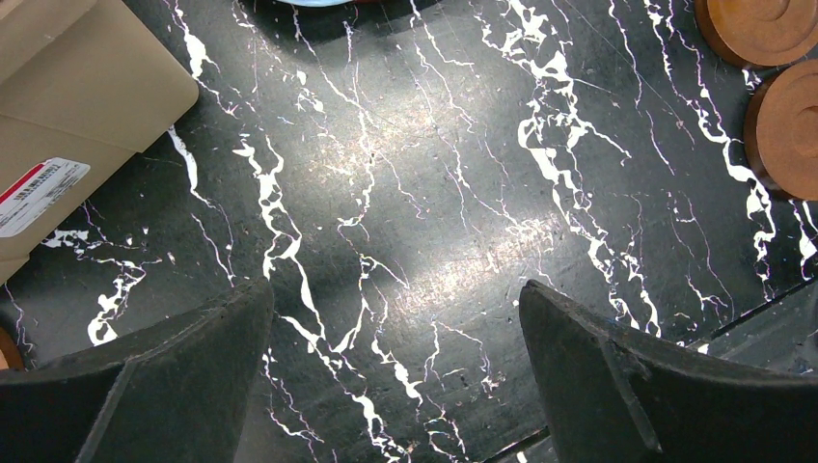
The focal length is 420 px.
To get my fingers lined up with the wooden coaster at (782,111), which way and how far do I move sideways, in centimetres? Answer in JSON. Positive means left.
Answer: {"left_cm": -29.8}
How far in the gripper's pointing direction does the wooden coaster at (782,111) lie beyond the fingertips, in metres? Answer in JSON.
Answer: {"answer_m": 0.196}
